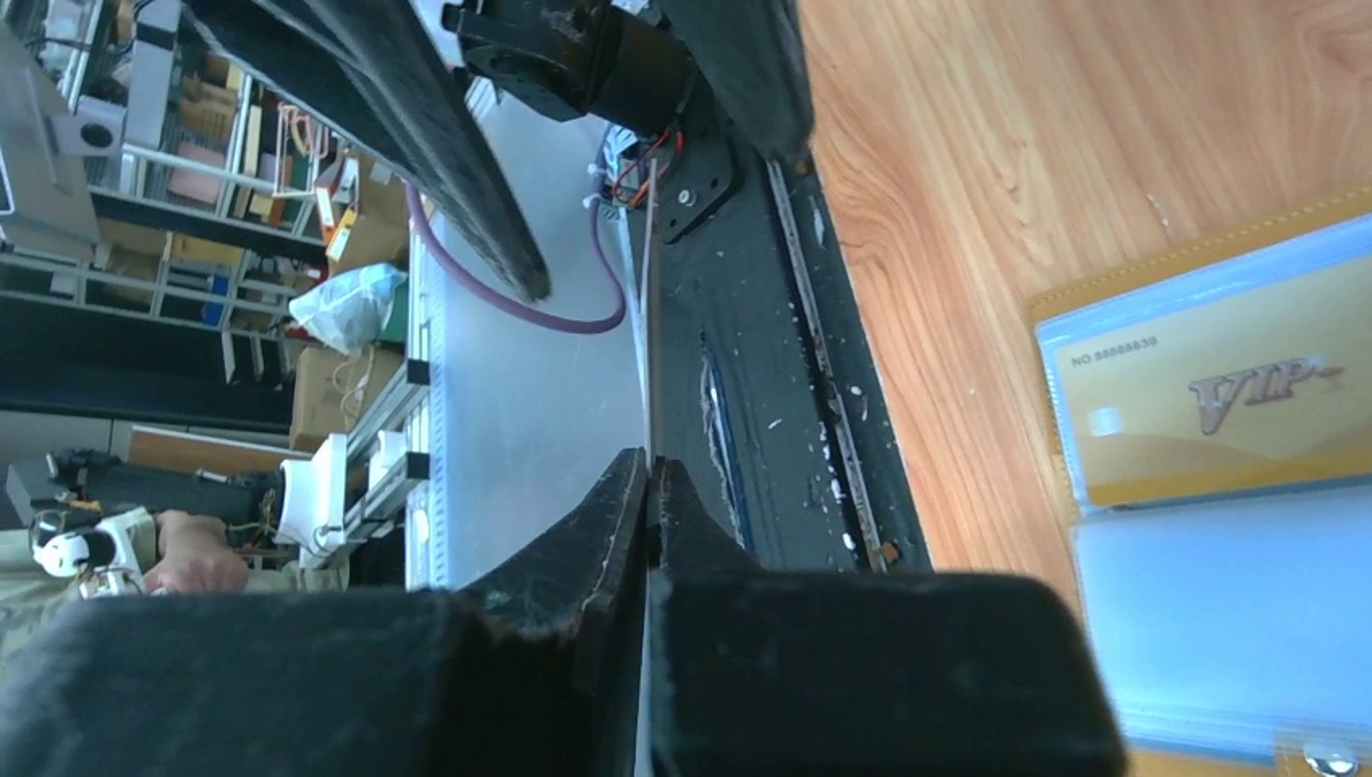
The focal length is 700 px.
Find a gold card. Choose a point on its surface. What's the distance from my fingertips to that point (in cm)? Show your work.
Where the fingertips would meet: pixel (651, 469), depth: about 14.9 cm
Gold card: pixel (1212, 397), depth: about 19.7 cm
Ahead = object depth - fingertip depth = 19.7 - 14.9 = 4.8 cm
Right of the fingertips: about 15.9 cm
Down from the fingertips: about -1.4 cm
Straight-line distance = sqrt(ahead^2 + right^2 + down^2) = sqrt(4.8^2 + 15.9^2 + (-1.4)^2) = 16.7 cm
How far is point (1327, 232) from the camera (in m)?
0.183
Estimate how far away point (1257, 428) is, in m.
0.188
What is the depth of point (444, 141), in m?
0.095
